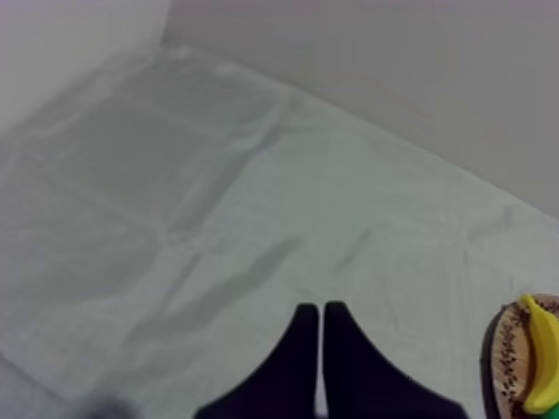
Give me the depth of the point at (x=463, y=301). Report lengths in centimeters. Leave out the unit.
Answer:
42.5
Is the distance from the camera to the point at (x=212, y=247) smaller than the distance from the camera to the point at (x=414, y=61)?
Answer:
Yes
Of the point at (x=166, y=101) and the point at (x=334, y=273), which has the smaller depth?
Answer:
point at (x=334, y=273)
